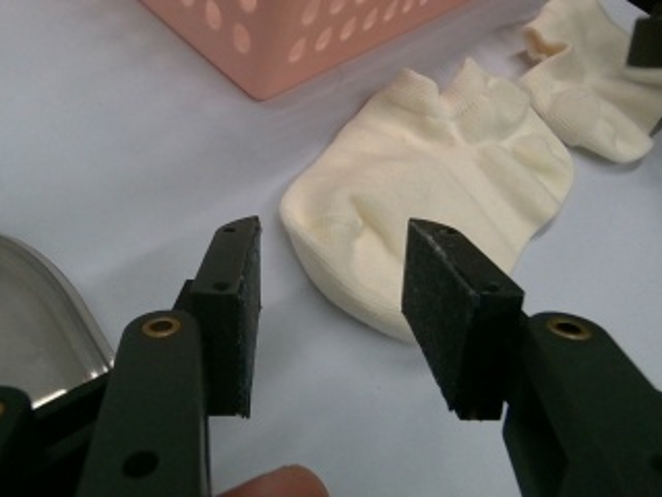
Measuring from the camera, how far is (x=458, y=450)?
0.129 metres

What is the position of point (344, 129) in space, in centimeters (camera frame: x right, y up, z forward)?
(0.5, 4.7, 17.9)

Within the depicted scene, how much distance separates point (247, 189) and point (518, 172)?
0.109m

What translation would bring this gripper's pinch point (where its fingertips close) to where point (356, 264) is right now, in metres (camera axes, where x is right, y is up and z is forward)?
(0.008, 0.003, 0.021)

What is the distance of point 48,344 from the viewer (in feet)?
0.336

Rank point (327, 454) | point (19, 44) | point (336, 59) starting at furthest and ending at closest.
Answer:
point (336, 59), point (19, 44), point (327, 454)

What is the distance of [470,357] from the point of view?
73 mm

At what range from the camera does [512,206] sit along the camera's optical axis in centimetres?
18.3

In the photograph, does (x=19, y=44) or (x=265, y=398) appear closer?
(x=265, y=398)

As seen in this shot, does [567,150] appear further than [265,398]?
Yes

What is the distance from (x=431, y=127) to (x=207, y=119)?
8.8cm

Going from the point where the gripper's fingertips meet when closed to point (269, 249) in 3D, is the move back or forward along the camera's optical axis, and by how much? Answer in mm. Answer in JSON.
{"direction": "forward", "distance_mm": 25}

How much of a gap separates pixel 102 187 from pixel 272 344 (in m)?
0.072

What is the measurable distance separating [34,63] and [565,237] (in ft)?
0.698

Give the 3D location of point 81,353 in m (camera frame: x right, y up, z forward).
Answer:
(-0.061, -0.026, 0.105)

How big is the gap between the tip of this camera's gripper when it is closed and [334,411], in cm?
3.8

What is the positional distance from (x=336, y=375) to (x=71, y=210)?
0.091 meters

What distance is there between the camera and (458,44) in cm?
24.4

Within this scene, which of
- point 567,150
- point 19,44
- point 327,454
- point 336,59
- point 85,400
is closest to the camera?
point 85,400

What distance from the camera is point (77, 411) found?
0.060 m

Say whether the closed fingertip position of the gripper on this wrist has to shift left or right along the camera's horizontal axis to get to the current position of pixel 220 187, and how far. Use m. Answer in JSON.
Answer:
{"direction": "left", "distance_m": 0.036}

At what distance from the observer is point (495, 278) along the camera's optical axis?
0.248 ft

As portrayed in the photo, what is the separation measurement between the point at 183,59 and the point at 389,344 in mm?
134

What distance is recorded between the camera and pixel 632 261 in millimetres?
195

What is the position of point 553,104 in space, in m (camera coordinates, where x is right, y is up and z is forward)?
(0.106, 0.069, 0.226)

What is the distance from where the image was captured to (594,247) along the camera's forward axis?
0.192 metres

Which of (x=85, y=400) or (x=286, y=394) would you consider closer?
(x=85, y=400)
